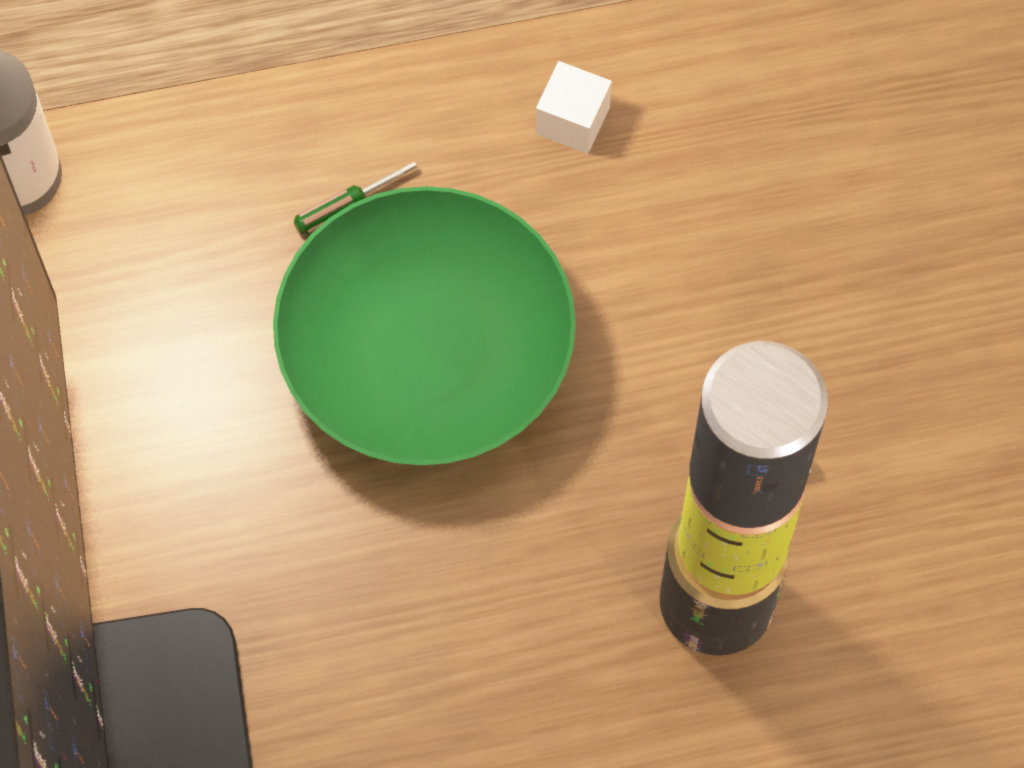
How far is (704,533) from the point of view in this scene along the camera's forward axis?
156.9 cm

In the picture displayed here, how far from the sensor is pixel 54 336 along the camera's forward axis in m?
1.71

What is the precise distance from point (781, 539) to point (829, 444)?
0.797 ft

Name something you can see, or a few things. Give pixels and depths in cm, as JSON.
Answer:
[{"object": "can", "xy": [756, 433], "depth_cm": 142.8}, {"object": "cube", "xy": [573, 107], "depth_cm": 185.2}]

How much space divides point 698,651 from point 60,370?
43.9 centimetres

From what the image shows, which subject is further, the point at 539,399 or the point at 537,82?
the point at 537,82

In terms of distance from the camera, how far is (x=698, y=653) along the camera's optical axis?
175.1cm

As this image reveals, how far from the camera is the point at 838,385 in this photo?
181.9cm

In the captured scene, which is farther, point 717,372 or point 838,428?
point 838,428

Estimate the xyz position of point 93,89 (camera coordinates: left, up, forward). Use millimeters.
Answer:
(441, 310, 2890)

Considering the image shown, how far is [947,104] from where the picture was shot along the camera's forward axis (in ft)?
6.22

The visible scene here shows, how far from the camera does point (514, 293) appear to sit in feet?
6.00

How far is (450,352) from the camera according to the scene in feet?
5.98

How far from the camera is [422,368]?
71.62 inches

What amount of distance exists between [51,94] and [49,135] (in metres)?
1.08

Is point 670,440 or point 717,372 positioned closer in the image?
point 717,372

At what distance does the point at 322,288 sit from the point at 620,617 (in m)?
0.30

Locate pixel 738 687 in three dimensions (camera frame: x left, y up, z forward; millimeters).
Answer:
(-144, -193, 1743)
